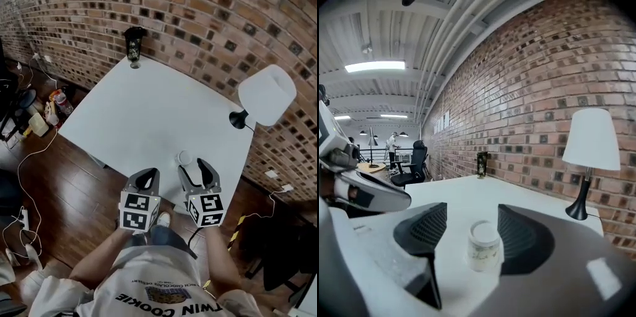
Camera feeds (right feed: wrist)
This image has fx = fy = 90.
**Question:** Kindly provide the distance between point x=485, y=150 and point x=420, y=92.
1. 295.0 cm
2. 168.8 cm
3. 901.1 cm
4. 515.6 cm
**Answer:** 1.

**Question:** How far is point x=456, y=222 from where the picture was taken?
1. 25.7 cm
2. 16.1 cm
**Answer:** 1.

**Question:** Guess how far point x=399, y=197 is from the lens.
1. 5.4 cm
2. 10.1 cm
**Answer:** 2.

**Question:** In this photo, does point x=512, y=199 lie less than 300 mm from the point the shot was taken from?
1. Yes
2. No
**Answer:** 2.

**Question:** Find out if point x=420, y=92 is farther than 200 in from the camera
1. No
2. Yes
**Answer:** 1.

